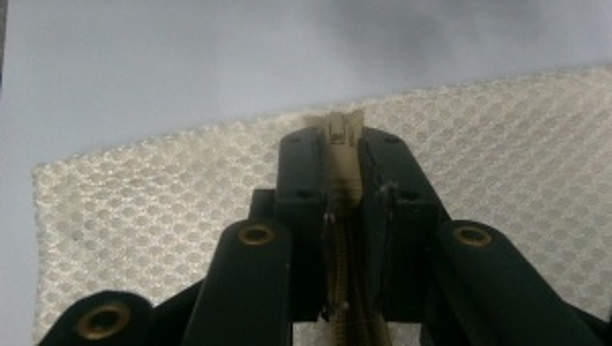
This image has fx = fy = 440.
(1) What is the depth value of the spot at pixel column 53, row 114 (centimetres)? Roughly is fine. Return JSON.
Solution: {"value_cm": 13}
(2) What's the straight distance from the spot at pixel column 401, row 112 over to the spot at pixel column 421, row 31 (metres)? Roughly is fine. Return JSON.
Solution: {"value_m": 0.03}
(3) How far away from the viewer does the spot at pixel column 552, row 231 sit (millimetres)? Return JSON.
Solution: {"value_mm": 112}
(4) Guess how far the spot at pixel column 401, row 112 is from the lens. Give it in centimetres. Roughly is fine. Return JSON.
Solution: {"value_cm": 12}
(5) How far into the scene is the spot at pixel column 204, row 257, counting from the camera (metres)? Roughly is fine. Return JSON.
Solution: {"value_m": 0.12}
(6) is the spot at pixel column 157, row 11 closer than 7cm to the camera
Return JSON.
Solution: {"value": false}
